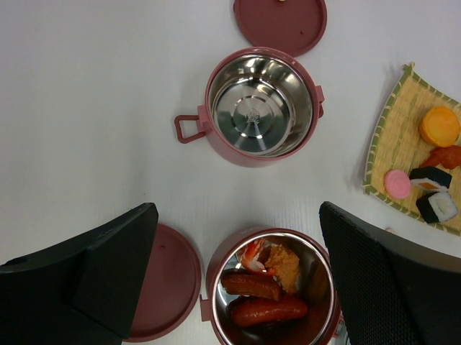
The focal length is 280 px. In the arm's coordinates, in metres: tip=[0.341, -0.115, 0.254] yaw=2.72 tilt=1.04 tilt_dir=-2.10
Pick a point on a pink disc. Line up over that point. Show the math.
Pink disc: at (397, 183)
Going straight down, the gripper lands at: (205, 215)
Offset right in the picture ~ 0.284 m
Offset up in the picture ~ 0.046 m
Picture right, in the arm's axes = (cos(yaw), sin(yaw)) = (cos(2.72), sin(2.72)) = (-0.912, 0.409)
Picture up, in the arm's axes = (-sin(yaw), cos(yaw)) = (-0.409, -0.912)
Move = offset right * picture right + offset up * picture up = 0.284 * (-0.912, 0.409) + 0.046 * (-0.409, -0.912) = (-0.278, 0.074) m
New position = tip + move = (0.341, -0.115) + (-0.278, 0.074) = (0.063, -0.041) m
Length of the move = sqrt((-0.278)**2 + 0.074**2) = 0.288 m
Lined up already (within 0.02 m)? 0.288 >= 0.02, so no
